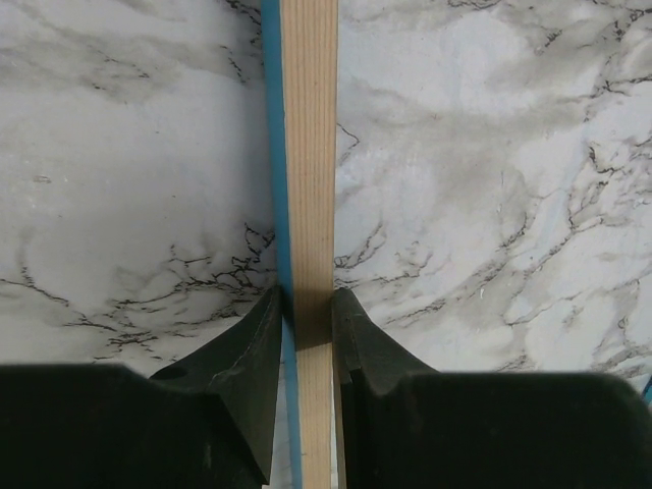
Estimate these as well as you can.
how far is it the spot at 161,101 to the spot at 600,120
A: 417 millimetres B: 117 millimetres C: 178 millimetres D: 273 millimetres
C
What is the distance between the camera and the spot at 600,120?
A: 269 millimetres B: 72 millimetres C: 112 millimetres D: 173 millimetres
D
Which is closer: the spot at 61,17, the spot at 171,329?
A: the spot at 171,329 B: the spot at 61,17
B
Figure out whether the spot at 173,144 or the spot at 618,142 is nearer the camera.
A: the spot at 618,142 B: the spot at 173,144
B
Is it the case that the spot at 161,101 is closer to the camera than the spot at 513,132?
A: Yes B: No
A
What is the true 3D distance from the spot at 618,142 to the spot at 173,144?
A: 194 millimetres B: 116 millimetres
A
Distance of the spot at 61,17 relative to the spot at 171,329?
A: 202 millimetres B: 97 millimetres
B
